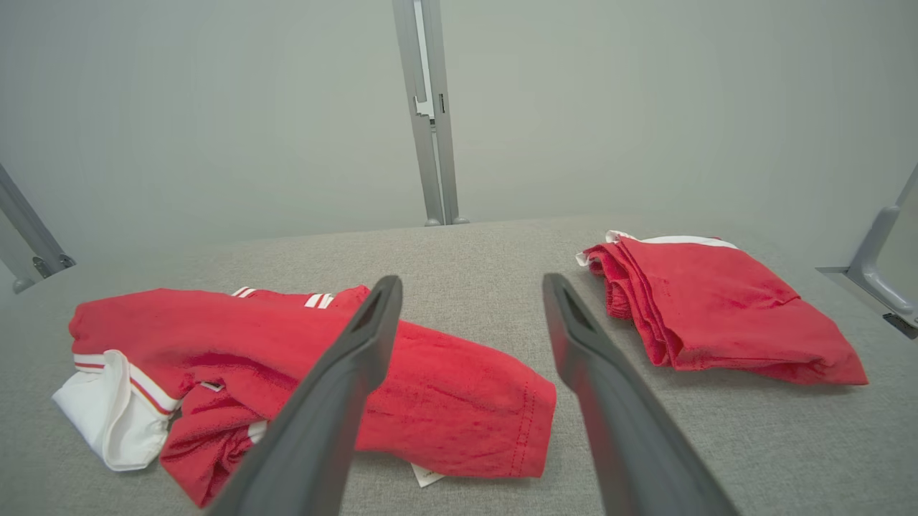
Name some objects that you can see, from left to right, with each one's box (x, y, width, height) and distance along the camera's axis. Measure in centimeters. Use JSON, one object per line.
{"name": "red garment", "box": [70, 287, 486, 220], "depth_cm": 20.5}
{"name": "folded red cloth", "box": [584, 236, 284, 149], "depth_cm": 27.6}

